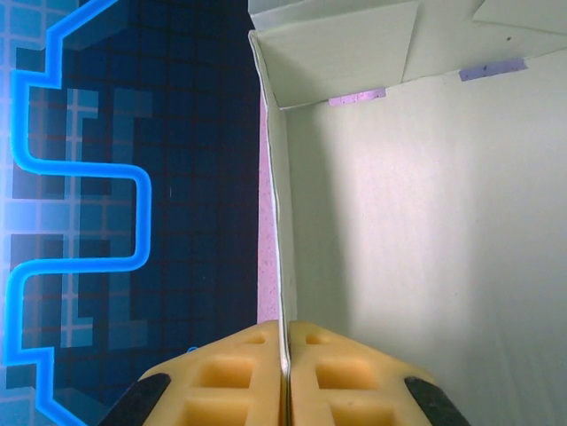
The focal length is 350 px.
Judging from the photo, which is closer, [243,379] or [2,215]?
[243,379]

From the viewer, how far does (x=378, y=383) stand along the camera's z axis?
0.202ft

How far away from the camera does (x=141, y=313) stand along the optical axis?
43.2cm

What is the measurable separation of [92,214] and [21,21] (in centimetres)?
23.5

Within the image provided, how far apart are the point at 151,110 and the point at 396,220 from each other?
1.252 ft

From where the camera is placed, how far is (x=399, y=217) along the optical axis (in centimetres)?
15.8

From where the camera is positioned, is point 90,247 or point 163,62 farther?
point 163,62

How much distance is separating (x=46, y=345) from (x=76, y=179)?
0.198 metres

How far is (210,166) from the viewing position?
46.1cm

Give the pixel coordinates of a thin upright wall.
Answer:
(280, 221)

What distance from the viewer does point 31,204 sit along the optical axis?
0.398 meters

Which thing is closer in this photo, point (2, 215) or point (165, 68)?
point (2, 215)

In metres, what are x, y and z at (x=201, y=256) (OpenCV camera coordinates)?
(-0.108, 0.058, 0.455)

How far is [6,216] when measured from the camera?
390 millimetres

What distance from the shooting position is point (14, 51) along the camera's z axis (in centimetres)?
39.5

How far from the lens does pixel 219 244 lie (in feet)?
1.519

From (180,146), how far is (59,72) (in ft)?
0.531

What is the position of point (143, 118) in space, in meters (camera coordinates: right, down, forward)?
(-0.178, -0.119, 0.436)
